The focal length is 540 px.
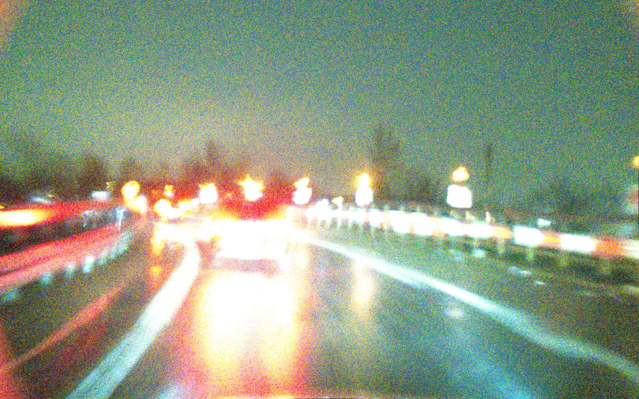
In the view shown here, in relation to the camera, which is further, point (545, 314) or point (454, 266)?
point (454, 266)

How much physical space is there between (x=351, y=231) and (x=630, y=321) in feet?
59.4

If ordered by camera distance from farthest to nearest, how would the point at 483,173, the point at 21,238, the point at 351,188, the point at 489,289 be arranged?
1. the point at 351,188
2. the point at 483,173
3. the point at 489,289
4. the point at 21,238

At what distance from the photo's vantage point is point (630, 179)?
31.0ft

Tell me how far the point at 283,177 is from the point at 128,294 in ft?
75.8

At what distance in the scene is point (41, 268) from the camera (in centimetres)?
637

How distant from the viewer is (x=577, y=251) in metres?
10.9

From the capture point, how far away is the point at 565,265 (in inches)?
453

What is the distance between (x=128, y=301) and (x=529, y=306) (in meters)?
6.37

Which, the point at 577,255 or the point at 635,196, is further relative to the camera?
the point at 577,255

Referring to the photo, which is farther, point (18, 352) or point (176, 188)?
point (176, 188)

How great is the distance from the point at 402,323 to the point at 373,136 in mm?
17583

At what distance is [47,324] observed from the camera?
21.5ft

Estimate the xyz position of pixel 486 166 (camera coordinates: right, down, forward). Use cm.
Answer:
(510, -91, 1692)

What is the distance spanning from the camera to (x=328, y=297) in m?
9.33

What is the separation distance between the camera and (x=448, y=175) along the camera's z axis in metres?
16.8

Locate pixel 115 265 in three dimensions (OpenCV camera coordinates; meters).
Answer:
(-4.84, 1.53, 12.43)

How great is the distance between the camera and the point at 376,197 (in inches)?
967

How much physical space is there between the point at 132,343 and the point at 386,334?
305 centimetres

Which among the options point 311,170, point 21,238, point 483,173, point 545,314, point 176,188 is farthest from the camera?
point 176,188

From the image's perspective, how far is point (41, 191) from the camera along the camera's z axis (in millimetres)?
69391

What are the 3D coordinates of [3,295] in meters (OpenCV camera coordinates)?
(-3.20, 0.94, 5.36)

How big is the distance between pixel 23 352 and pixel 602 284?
965 centimetres
